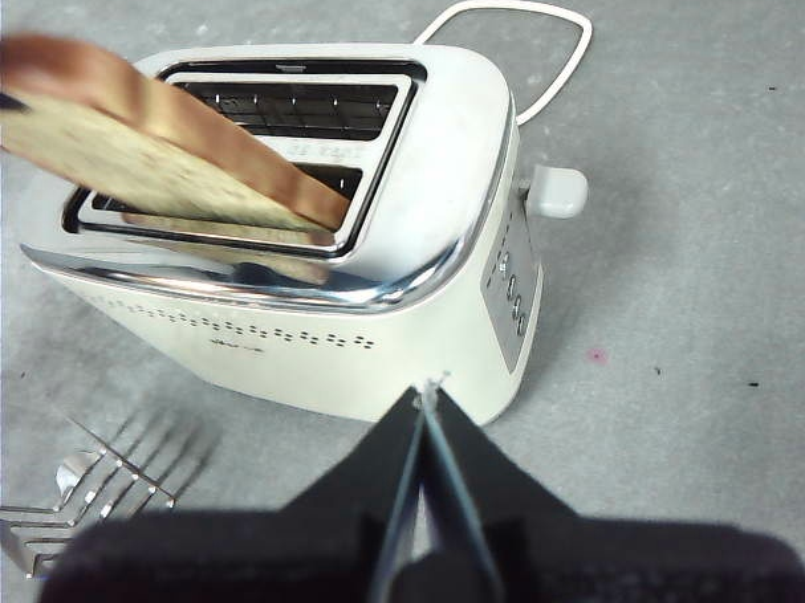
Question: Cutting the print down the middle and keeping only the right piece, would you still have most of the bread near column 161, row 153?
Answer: No.

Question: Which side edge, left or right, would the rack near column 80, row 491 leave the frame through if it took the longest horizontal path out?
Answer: Right.

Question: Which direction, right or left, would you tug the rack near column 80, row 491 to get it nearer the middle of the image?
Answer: Right.

